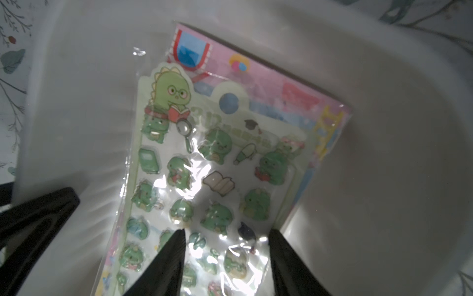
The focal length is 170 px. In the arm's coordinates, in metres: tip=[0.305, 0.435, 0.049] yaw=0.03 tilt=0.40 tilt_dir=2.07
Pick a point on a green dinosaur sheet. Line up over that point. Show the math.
Green dinosaur sheet: pixel (204, 166)
Spot straight below the gripper: (230, 237)
Offset right in the picture ≈ -0.015 m
Offset up in the picture ≈ 0.039 m
Picture right, in the arm's axes = (cos(yaw), sin(yaw)) = (cos(0.03), sin(0.03)) = (1.000, 0.030)
Picture up, in the arm's axes = (-sin(yaw), cos(yaw)) = (-0.030, 1.000)
Move = offset right * picture right + offset up * picture up = -0.015 * (1.000, 0.030) + 0.039 * (-0.030, 1.000) = (-0.016, 0.039) m
New position = tip + move = (0.305, 0.435) + (-0.016, 0.039) = (0.289, 0.474) m
Distance to move = sqrt((-0.016)^2 + 0.039^2) = 0.042 m
Lined up before the move (within 0.02 m)? 0.042 >= 0.02, so no
